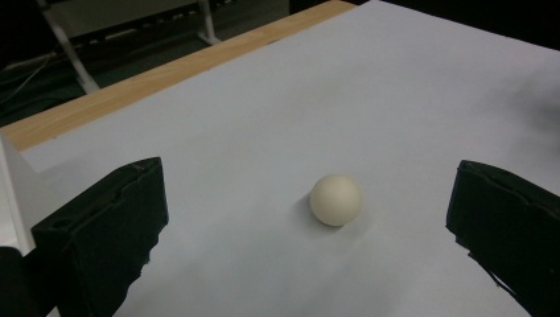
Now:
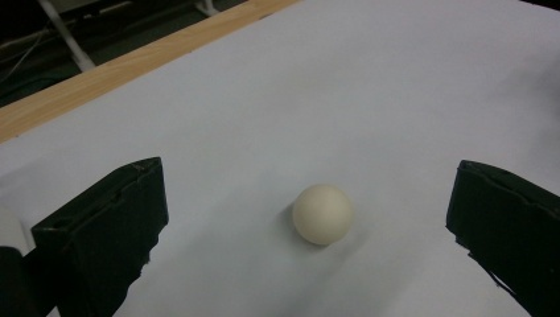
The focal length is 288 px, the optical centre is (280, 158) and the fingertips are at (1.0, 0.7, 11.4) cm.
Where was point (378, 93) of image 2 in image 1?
[377, 106]
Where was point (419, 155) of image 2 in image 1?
[416, 156]
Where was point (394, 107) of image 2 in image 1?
[391, 118]
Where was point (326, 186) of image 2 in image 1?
[338, 176]
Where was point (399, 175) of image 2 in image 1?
[400, 172]
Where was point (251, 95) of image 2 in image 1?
[263, 107]
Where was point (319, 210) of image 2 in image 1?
[333, 194]
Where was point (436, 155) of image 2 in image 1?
[431, 156]
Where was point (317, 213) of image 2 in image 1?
[332, 196]
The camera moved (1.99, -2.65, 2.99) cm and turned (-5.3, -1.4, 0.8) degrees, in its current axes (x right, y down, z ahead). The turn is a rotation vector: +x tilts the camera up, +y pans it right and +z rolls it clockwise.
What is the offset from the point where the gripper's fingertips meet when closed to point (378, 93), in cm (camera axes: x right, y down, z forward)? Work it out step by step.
Match in image 1: (377, 106)
Lens distortion: small
Without the rotation = (377, 106) rotated by (5.3, 1.4, -0.8) degrees = (386, 76)
Shift in y = 76 - 93 = -17 px
Pixels from centre = 76 - 158 = -82 px
Depth = (focal length * move down - pixels from centre * move ahead) / shift = (288 * (-2.65) - (-82) * 2.99) / (-17) = (-763.2 - (-245.18)) / (-17) = -518.02 / (-17) = 30.5 cm
Right of the camera ~ 10.5 cm
Down from the camera ~ -7.0 cm
Offset = (right, down, depth) - fingertips = (10.5, -7.0, 30.5) - (1.0, 0.7, 11.4) = (9.5, -7.7, 19.1) cm
Would the fingertips close on that exact spot? no
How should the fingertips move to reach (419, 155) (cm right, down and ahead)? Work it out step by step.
Match in image 1: (416, 156)
Lens distortion: small
Without the rotation = (416, 156) rotated by (5.3, 1.4, -0.8) degrees = (425, 127)
Shift in y = 127 - 155 = -28 px
Pixels from centre = 127 - 158 = -31 px
Depth = (focal length * move down - pixels from centre * move ahead) / shift = (288 * (-2.65) - (-31) * 2.99) / (-28) = (-763.2 - (-92.69)) / (-28) = -670.51 / (-28) = 23.9 cm
Right of the camera = (x - centre x) * depth / focal length = (419 - 280) * 23.9 / 288 = 11.5 cm
Down from the camera = (y - centre y) * depth / focal length = (155 - 158) * 23.9 / 288 = -0.2 cm
Offset = (right, down, depth) - fingertips = (11.5, -0.2, 23.9) - (1.0, 0.7, 11.4) = (10.5, -0.9, 12.5) cm
Would the fingertips close on that exact spot? no
